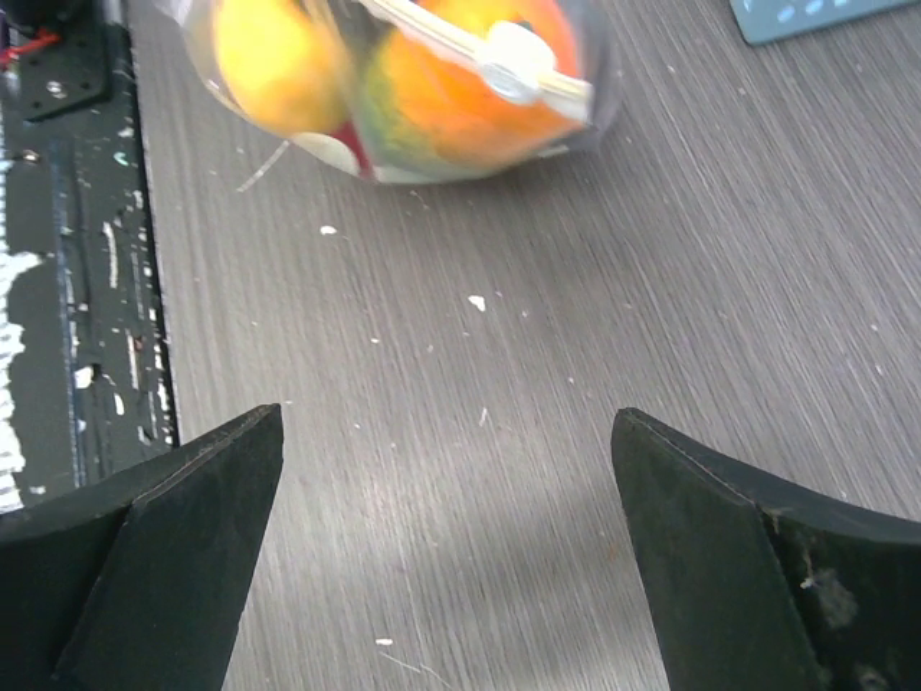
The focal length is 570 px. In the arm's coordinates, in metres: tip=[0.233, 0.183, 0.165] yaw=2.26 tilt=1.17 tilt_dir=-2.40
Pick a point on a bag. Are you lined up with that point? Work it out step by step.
Bag: at (420, 92)
Where the gripper would land if lowered straight down: (486, 470)
Error right in the picture ~ -0.011 m
Error up in the picture ~ 0.120 m
Picture right, in the arm's axes = (cos(yaw), sin(yaw)) = (cos(2.26), sin(2.26)) = (-0.636, 0.772)
Picture up, in the arm's axes = (-sin(yaw), cos(yaw)) = (-0.772, -0.636)
Move = error right * picture right + error up * picture up = -0.011 * (-0.636, 0.772) + 0.120 * (-0.772, -0.636) = (-0.086, -0.085) m
New position = tip + move = (0.233, 0.183) + (-0.086, -0.085) = (0.147, 0.098) m
Length of the move = sqrt((-0.086)**2 + (-0.085)**2) = 0.121 m
Lined up (within 0.02 m)? 0.121 >= 0.02, so no
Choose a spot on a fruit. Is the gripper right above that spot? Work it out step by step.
Fruit: at (282, 61)
Where the gripper would land if lowered straight down: (486, 470)
Error right in the picture ~ -0.066 m
Error up in the picture ~ 0.142 m
Picture right, in the arm's axes = (cos(yaw), sin(yaw)) = (cos(2.26), sin(2.26)) = (-0.636, 0.772)
Picture up, in the arm's axes = (-sin(yaw), cos(yaw)) = (-0.772, -0.636)
Move = error right * picture right + error up * picture up = -0.066 * (-0.636, 0.772) + 0.142 * (-0.772, -0.636) = (-0.068, -0.141) m
New position = tip + move = (0.233, 0.183) + (-0.068, -0.141) = (0.165, 0.042) m
Length of the move = sqrt((-0.068)**2 + (-0.141)**2) = 0.157 m
Lined up (within 0.02 m)? 0.157 >= 0.02, so no
